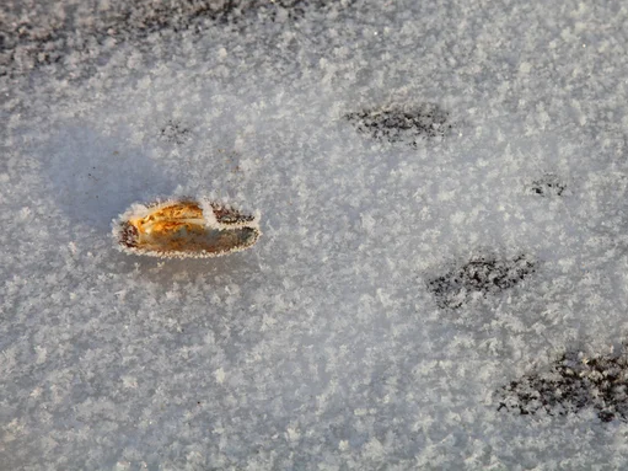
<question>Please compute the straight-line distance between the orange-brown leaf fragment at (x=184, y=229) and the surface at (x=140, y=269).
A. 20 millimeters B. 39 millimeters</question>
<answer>A</answer>
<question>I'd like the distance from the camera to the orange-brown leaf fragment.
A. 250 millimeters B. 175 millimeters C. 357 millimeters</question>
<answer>C</answer>
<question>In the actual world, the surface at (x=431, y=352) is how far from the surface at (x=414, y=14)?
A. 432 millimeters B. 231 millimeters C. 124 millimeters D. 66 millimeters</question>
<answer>C</answer>
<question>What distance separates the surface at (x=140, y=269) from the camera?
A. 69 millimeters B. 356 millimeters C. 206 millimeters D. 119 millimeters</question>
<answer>B</answer>
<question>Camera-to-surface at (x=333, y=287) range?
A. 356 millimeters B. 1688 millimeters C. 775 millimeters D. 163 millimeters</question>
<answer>A</answer>
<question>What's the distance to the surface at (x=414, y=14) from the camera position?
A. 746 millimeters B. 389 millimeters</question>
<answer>B</answer>
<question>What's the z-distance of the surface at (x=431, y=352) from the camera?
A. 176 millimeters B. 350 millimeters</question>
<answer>B</answer>
